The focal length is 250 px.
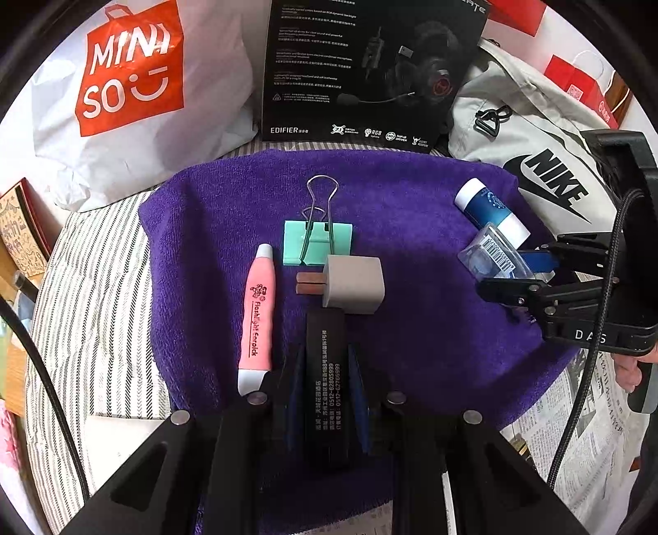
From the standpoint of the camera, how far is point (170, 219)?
0.124 meters

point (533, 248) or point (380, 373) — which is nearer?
point (380, 373)

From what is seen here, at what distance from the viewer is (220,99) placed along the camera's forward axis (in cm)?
15.0

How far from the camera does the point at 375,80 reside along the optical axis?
0.607ft

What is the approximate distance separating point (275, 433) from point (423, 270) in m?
0.144

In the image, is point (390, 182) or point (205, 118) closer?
point (205, 118)

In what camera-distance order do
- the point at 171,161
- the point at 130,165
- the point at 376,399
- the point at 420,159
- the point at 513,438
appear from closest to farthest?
the point at 376,399 → the point at 513,438 → the point at 130,165 → the point at 171,161 → the point at 420,159

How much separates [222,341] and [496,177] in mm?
308

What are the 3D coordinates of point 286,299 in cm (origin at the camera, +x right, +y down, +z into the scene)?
(-2.2, 0.8, 14.3)

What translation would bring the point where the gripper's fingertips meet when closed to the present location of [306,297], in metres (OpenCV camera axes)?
(-0.011, -0.028, 0.015)

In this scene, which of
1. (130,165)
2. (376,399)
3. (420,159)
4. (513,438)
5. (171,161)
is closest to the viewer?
(376,399)

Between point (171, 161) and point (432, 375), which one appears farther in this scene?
point (171, 161)

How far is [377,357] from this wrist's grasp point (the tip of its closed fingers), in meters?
0.029

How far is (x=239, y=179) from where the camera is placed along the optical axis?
158 mm

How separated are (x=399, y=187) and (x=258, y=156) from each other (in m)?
0.122

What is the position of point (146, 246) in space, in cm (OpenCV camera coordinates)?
(-13.4, -3.0, 15.3)

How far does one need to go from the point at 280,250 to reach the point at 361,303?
64 millimetres

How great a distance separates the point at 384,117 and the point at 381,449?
0.288m

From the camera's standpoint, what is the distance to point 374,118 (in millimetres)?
226

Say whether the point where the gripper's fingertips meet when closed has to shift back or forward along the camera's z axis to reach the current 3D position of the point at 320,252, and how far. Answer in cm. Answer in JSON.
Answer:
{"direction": "forward", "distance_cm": 2.2}

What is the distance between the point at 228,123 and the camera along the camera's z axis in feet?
0.606

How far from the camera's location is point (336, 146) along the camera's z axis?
0.812 feet

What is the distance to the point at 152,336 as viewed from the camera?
0.091 metres

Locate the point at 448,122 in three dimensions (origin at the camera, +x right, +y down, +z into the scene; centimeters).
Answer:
(15.9, -21.1, 24.7)

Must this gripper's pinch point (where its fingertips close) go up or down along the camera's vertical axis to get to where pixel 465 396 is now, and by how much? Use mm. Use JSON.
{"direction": "down", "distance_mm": 33}

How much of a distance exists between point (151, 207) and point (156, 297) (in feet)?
0.235

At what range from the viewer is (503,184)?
0.219m
